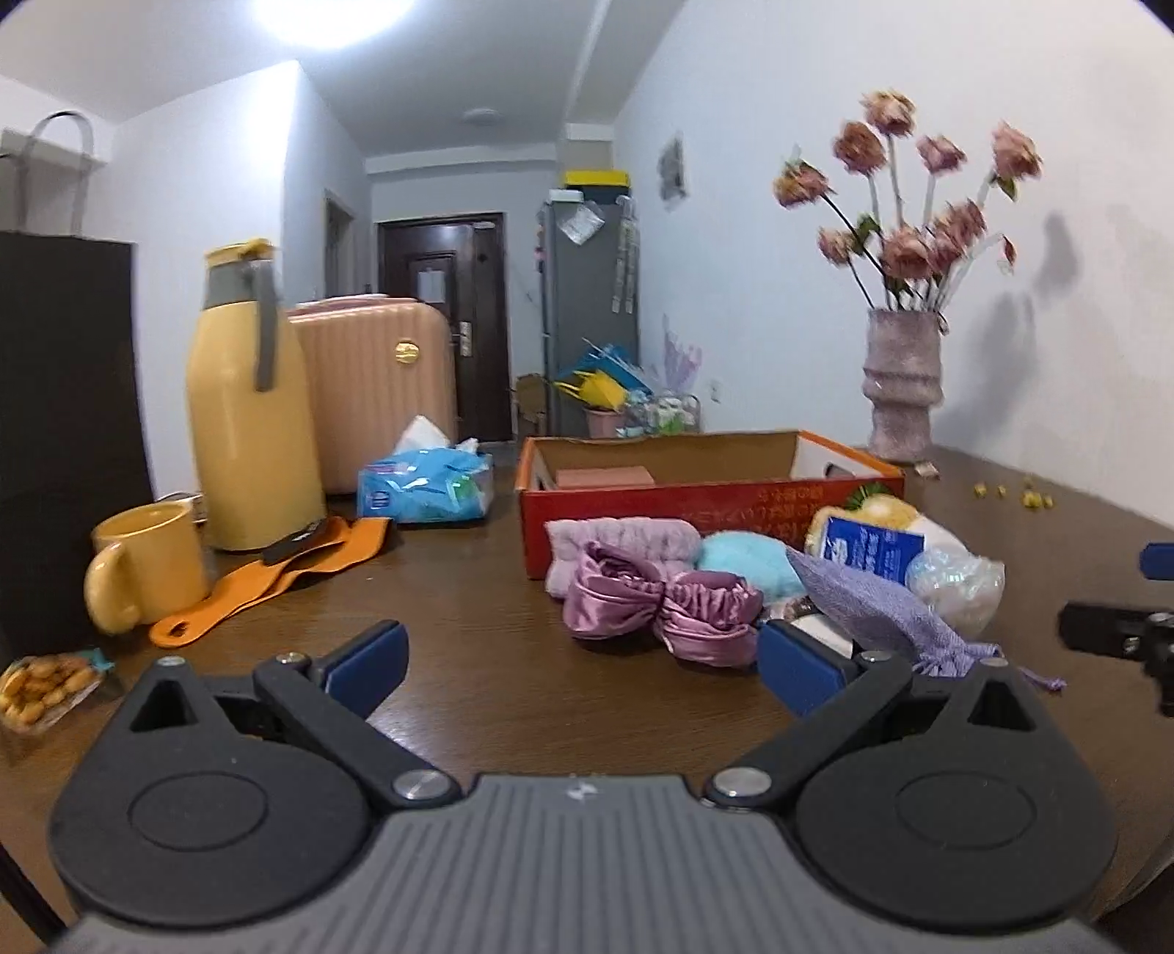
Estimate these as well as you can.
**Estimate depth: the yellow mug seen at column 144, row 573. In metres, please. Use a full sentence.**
The distance between the lens and the yellow mug seen at column 144, row 573 is 0.312 metres.

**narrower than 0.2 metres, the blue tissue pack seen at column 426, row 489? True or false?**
True.

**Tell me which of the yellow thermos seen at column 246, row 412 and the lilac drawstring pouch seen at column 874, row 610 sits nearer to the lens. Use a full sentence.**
Of the lilac drawstring pouch seen at column 874, row 610 and the yellow thermos seen at column 246, row 412, the one nearer the lens is the lilac drawstring pouch.

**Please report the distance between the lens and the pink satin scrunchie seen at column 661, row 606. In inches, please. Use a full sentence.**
The estimated depth of the pink satin scrunchie seen at column 661, row 606 from the camera is 12.4 inches.

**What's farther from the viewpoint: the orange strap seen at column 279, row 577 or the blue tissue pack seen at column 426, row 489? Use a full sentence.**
From the camera's viewpoint, the farther of the orange strap seen at column 279, row 577 and the blue tissue pack seen at column 426, row 489 is the blue tissue pack.

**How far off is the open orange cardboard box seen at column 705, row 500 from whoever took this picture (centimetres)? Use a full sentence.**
The depth of the open orange cardboard box seen at column 705, row 500 is 40.5 centimetres.

